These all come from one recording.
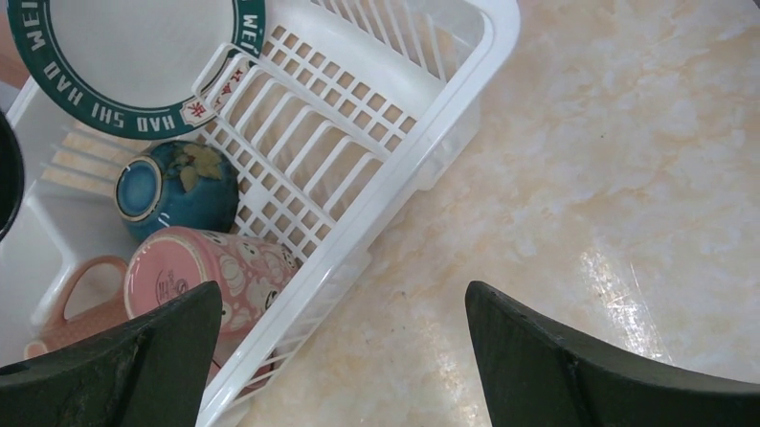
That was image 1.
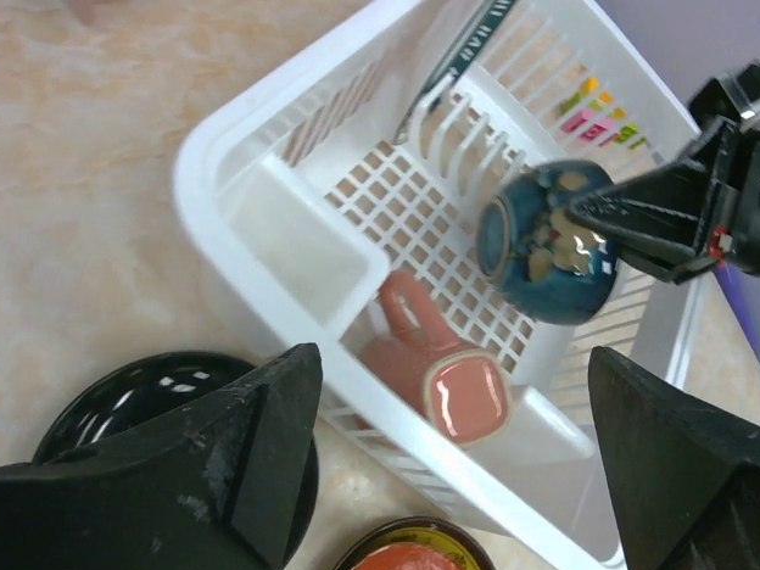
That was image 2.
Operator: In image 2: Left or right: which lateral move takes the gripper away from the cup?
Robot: left
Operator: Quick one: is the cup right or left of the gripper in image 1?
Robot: left
